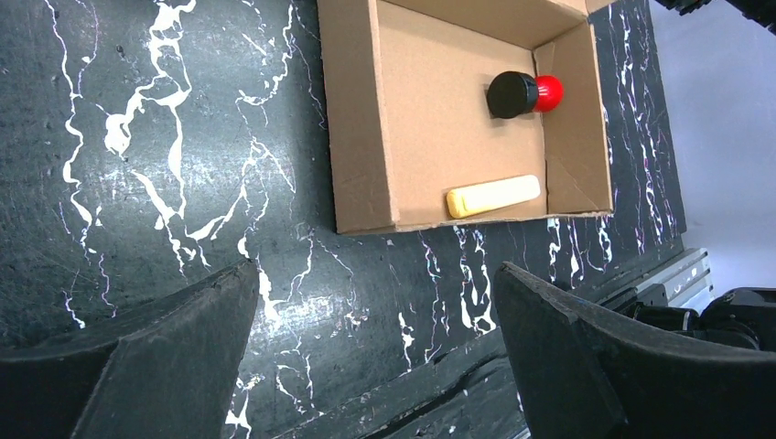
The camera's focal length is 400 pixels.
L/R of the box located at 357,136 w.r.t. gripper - left
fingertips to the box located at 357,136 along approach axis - 11 cm
